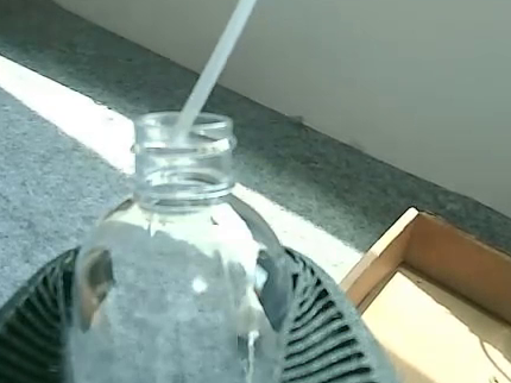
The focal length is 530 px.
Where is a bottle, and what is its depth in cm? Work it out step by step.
Pixel: (182, 283)
Endpoints: (74, 275), (290, 275)
Size in the image = 290 - 74 = 216 px
Actual size ≈ 4.4 cm
Distance from the camera = focal length · actual size / size in the image = 530 · 4.4 / 216 = 10.8 cm
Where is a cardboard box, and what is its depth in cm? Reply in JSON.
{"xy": [470, 322], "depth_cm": 32.2}
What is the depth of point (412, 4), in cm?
43.2
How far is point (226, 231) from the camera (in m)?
0.107
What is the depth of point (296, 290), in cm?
10.8
